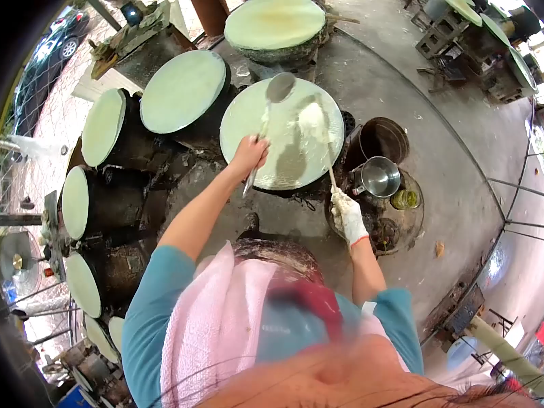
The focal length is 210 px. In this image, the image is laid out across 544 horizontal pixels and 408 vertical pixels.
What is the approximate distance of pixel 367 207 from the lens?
699mm

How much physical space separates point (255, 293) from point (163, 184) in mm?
1263

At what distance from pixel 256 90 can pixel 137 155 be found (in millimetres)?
670

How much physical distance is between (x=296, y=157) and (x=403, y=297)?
47.3 cm

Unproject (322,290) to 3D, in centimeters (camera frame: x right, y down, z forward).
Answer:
(8.9, 15.6, 34.6)

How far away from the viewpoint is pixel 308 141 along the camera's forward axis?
1.975ft

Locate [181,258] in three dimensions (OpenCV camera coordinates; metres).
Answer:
(-0.166, 0.093, 0.343)

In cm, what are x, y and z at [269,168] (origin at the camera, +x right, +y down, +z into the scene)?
(-0.9, -10.4, 61.6)

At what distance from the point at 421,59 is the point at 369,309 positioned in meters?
2.229

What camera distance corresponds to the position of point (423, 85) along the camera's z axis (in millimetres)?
1251

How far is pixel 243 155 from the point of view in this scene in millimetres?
422

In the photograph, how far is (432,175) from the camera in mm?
1209

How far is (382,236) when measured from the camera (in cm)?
68.2

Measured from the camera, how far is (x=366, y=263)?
0.452 m

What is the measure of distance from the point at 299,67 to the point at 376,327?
96.2 cm

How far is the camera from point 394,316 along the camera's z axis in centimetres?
28.4

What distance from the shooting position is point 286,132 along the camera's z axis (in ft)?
2.000
